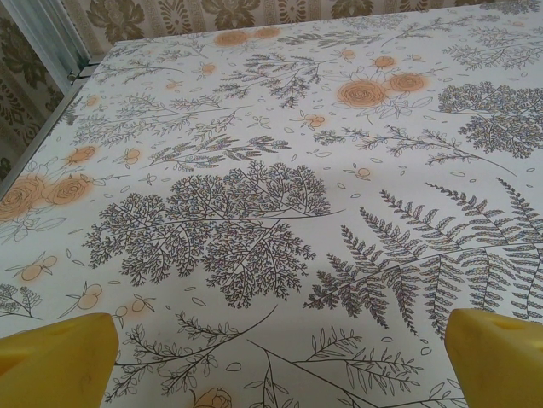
Please report the distance between the lens and point 505,67. Give it in cm. A rough figure will do. Reply in plain English.
Answer: Point 505,67 sits 28 centimetres from the camera.
Find the distance between point 372,285 and point 33,266. Give it in cm. A rough figure will do. Reply in plain English.
Answer: The vector from point 372,285 to point 33,266 has a length of 20 centimetres.
Say the depth of point 372,285. Give it in cm. A rough figure will do. Reply in plain English.
Answer: In this image, the depth of point 372,285 is roughly 17 centimetres.
Which has more distance from the camera: point 33,266 or point 297,50? Reply in plain English.
Answer: When point 297,50 and point 33,266 are compared by camera distance, the farther is point 297,50.
Looking at this photo, what's the depth of point 361,201? Give it in cm. A rough figure will do. Reply in plain English.
Answer: The distance between the lens and point 361,201 is 21 centimetres.
